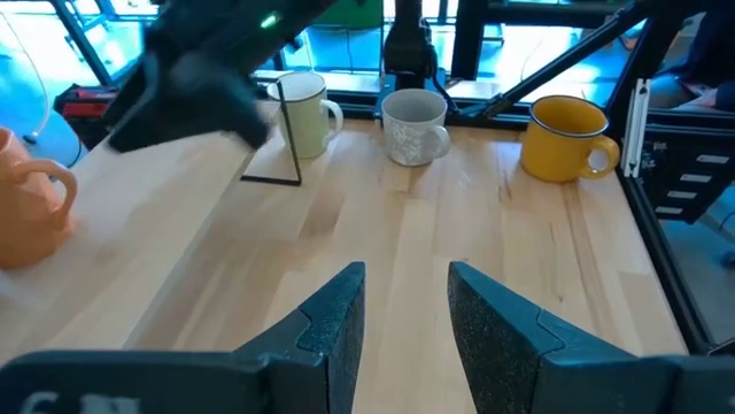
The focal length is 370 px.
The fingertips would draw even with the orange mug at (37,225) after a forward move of 19.4 cm.
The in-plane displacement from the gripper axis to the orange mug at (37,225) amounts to 29.6 cm left and 6.4 cm down.
